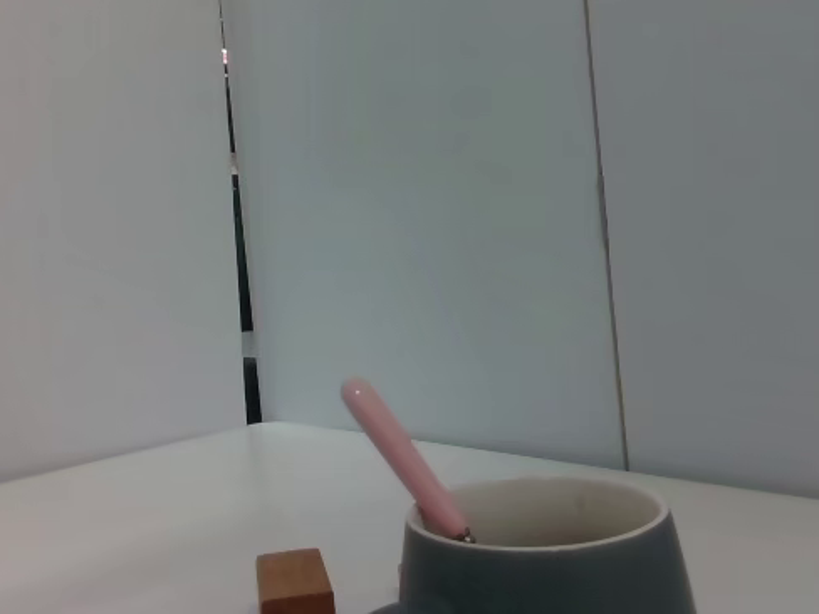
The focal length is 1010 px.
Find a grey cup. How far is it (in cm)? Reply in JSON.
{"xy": [539, 561], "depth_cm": 26.1}
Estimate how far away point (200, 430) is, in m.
0.92
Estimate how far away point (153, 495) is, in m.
0.71
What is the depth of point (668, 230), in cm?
64.8
